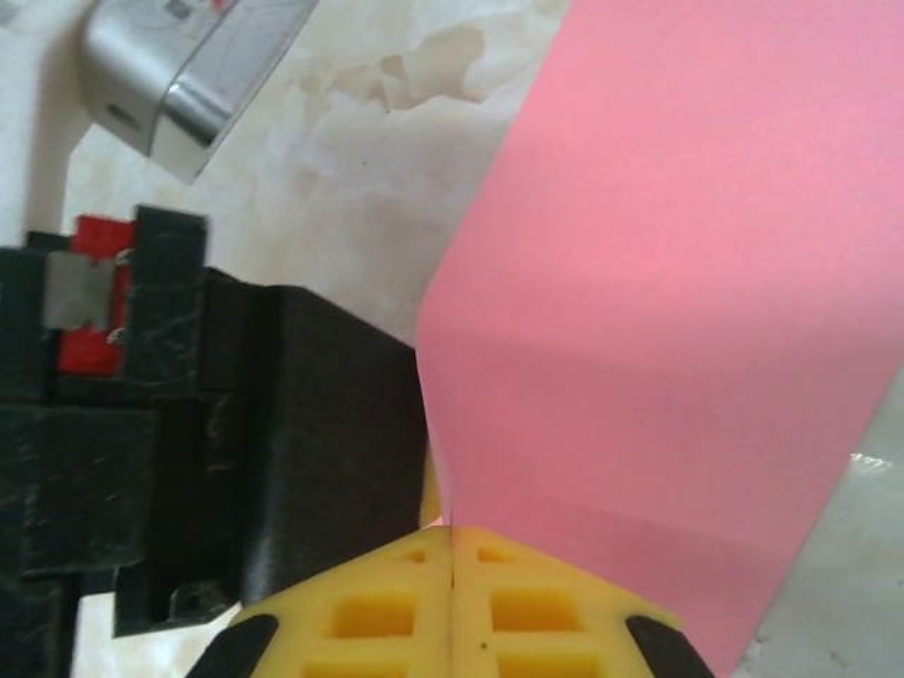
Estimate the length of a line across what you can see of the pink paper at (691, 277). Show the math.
Real size ≈ 10.9 cm
Edges: (489, 175), (890, 378)
Size in pixels = √((890 - 489)² + (378 - 175)²) = 449 px
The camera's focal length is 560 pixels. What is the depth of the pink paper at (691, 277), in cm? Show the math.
Depth = focal length · real size / size in pixels = 560 · 10.9 / 449 = 13.6 cm
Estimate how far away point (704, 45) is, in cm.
13.9
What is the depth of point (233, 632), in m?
0.060
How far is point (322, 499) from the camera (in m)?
0.101
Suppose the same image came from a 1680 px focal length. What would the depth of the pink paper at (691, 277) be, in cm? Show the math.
Depth = focal length · real size / size in pixels = 1680 · 10.9 / 449 = 40.8 cm
